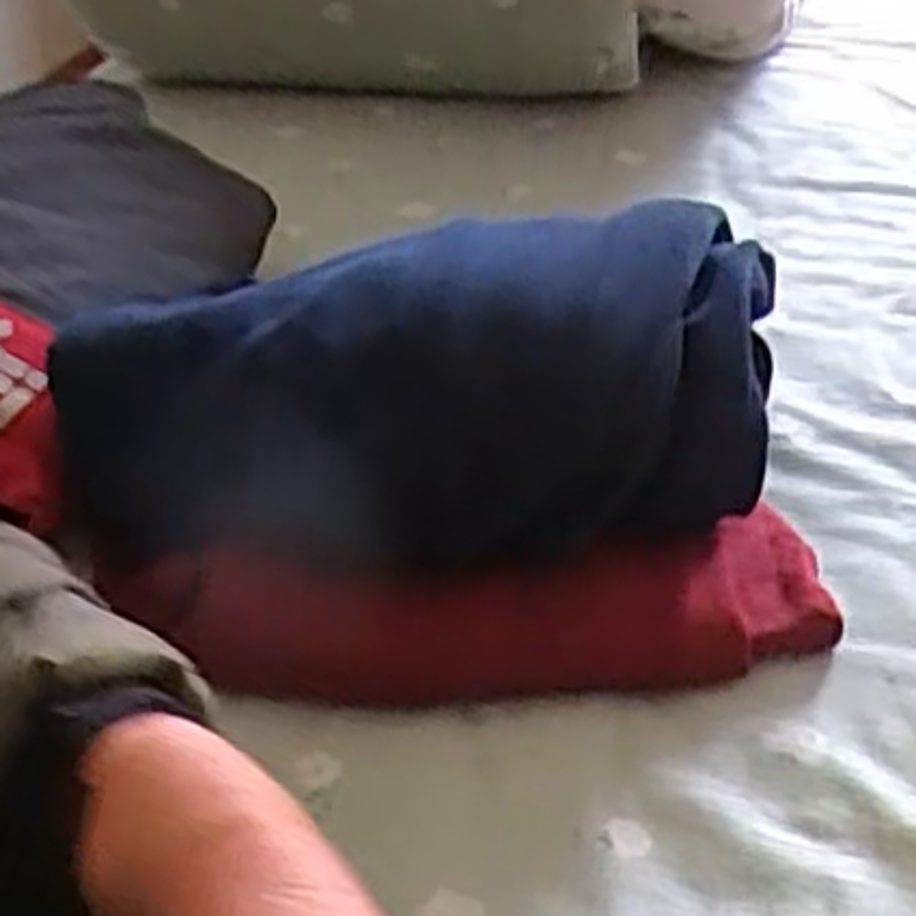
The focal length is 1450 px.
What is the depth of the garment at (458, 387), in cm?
57.4
